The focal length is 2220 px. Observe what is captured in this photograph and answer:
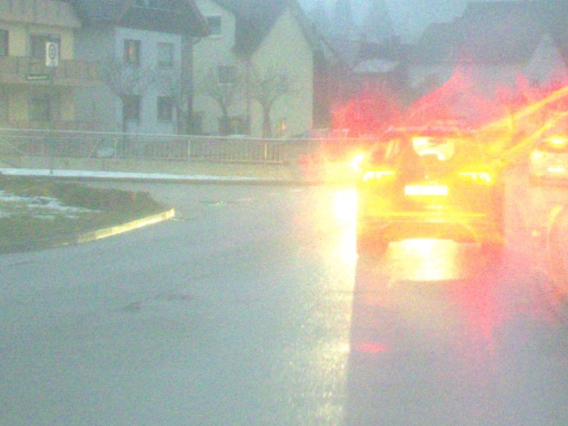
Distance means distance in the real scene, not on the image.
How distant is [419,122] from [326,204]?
1488 mm

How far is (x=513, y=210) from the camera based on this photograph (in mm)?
26502

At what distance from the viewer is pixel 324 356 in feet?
49.6

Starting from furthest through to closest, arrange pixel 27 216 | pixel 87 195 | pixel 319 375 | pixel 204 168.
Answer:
pixel 204 168, pixel 87 195, pixel 27 216, pixel 319 375

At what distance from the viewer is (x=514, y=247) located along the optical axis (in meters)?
26.4

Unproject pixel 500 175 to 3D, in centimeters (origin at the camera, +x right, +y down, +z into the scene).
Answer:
(258, -45, 2648)

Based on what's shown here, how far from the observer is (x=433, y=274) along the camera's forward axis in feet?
86.8

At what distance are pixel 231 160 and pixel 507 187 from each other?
1214 inches

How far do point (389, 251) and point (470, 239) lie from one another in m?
0.99

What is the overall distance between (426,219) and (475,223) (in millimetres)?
580

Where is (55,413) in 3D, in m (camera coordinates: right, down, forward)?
(-1.19, 1.04, 11.71)

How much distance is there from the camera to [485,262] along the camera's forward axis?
26.4 m

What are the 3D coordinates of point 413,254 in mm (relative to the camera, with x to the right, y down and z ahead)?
(1540, 495, 26524)

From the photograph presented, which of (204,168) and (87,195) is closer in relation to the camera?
(87,195)

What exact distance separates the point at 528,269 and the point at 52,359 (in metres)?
12.6

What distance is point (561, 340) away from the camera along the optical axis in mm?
16739

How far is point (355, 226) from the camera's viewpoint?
86.9 ft

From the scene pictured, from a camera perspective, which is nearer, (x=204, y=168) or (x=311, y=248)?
(x=311, y=248)

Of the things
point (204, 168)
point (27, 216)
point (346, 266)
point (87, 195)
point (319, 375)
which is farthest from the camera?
point (204, 168)

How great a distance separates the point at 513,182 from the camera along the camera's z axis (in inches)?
1042

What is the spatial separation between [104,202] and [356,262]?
13.3 metres

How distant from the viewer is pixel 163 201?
3844 centimetres
